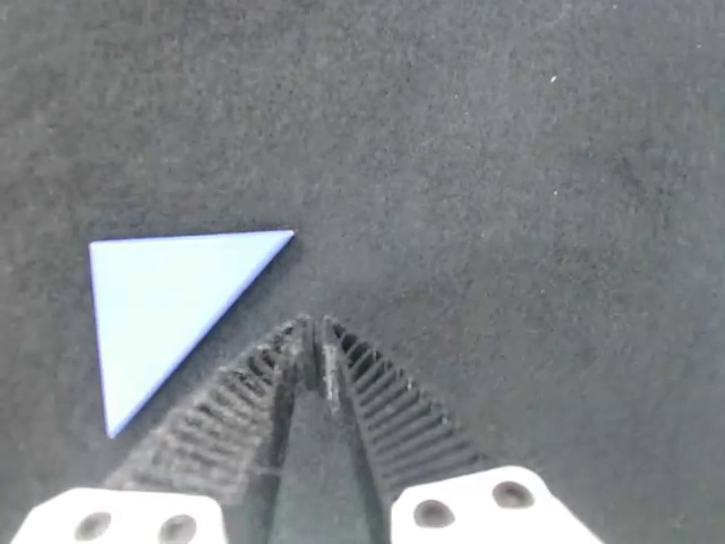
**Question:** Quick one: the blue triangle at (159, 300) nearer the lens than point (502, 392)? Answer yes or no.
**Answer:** yes

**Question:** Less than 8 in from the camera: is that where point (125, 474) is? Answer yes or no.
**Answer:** yes

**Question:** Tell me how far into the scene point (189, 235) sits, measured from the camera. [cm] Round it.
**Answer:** 13 cm

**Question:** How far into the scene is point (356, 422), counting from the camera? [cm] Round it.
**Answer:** 9 cm

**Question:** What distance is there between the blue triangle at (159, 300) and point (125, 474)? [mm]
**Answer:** 58 mm

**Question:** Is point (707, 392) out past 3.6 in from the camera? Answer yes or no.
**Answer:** yes

